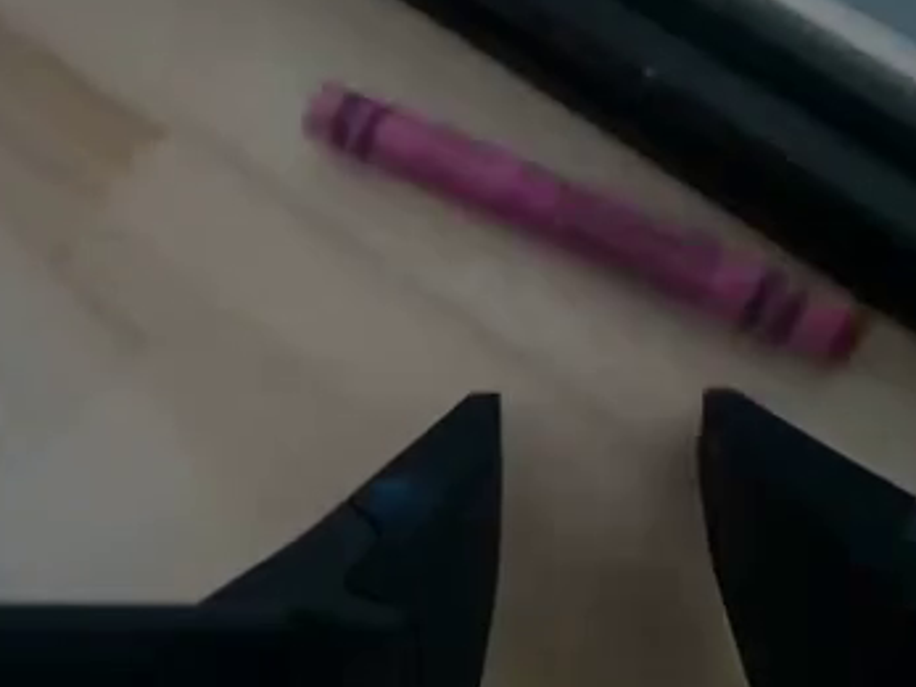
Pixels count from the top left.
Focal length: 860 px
max dimension of the pink crayon at x=582, y=223	0.088 meters.
